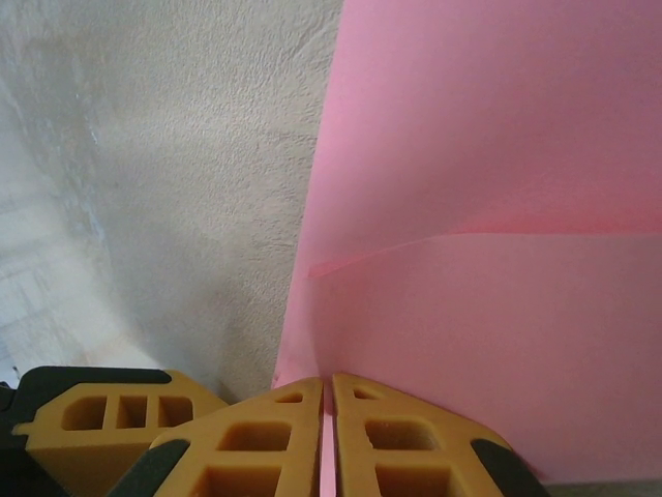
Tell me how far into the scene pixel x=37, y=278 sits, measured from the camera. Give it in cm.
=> 27.0 centimeters
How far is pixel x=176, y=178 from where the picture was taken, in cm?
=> 10.7 centimeters
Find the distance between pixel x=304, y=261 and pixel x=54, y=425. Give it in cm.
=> 8.5 centimeters
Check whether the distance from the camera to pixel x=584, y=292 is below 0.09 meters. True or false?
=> true
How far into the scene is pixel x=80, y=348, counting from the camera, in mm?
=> 261 millimeters
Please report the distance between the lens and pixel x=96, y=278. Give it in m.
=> 0.184 meters
